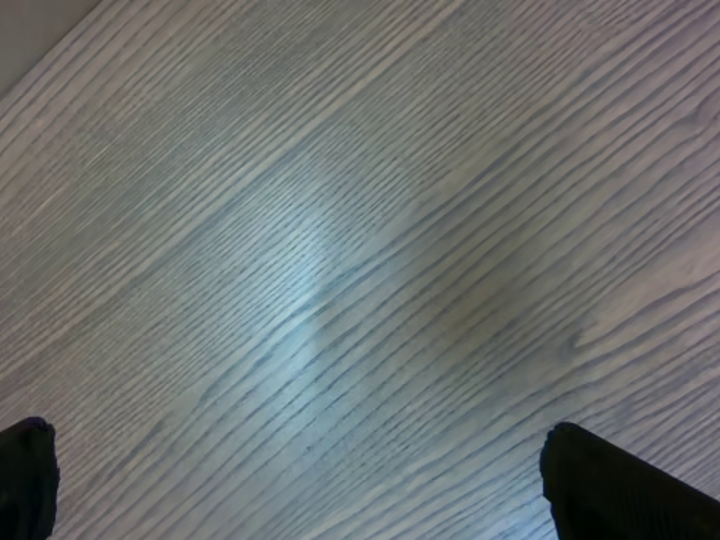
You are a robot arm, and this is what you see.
Q1. Q: distance between the point at (x=368, y=113) and the point at (x=348, y=254), in cm?
A1. Roughly 9.1 cm

Q2. distance camera the point at (x=470, y=138)
Give it in cm.
A2. Roughly 31.3 cm

Q3. Distance of the point at (x=333, y=65) from camera < 63 cm?
A3. Yes

Q4. How far is it from the point at (x=333, y=65) over to the point at (x=0, y=258), in cm?
A4. Roughly 27.1 cm

Q5. how far away is the point at (x=0, y=258) from the camera in this shot
Give it in cm.
A5. Roughly 32.2 cm

Q6. what is distance of the point at (x=368, y=113) to the camera
Give it in cm.
A6. Roughly 31.4 cm

